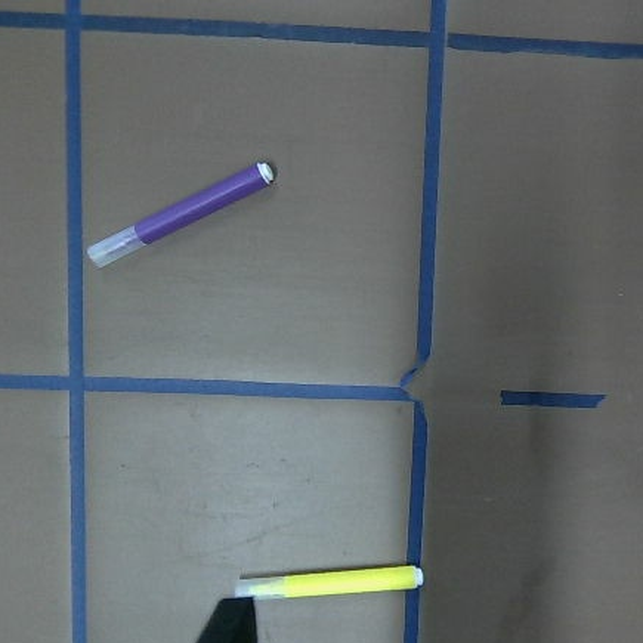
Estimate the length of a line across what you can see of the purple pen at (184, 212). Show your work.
True span ≈ 13.7 cm
Edge pixels: (91, 258), (272, 169)
Span in pixels = √((272 - 91)² + (258 - 169)²) = 202 px
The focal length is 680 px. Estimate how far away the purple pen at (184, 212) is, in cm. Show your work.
Distance from the camera = focal length × true span / span in pixels = 680 × 13.7 / 202 = 46.1 cm
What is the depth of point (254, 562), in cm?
49.0
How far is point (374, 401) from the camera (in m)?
0.480
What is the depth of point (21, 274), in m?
0.464
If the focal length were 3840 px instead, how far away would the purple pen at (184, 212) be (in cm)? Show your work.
Distance from the camera = focal length × true span / span in pixels = 3840 × 13.7 / 202 = 260.4 cm
